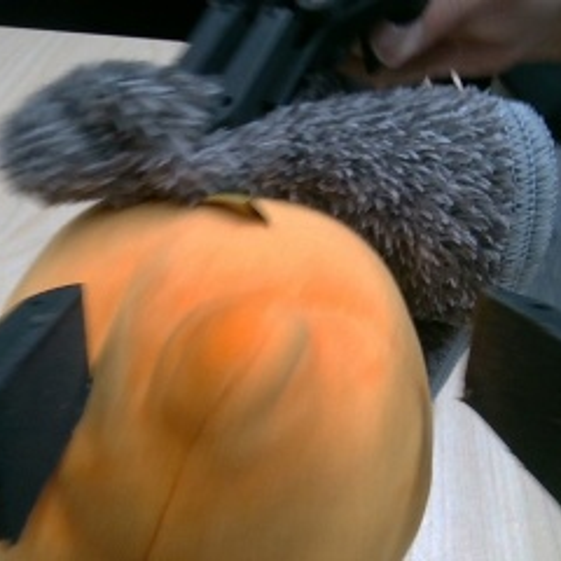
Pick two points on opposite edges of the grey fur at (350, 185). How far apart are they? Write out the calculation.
True size ≈ 11.3 cm
Endpoints: (97, 66), (532, 272)
Size in the image = √((532 − 97)² + (272 − 66)²) = 481 px
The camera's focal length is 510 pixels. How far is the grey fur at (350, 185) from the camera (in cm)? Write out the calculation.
Distance from the camera = focal length × true size ÷ size in the image = 510 × 11.3 ÷ 481 = 12.0 cm
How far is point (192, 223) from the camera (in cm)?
11.0
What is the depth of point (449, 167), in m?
0.117
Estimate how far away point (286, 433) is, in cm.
8.7
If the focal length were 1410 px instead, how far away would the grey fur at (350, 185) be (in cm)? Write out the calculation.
Distance from the camera = focal length × true size ÷ size in the image = 1410 × 11.3 ÷ 481 = 33.1 cm
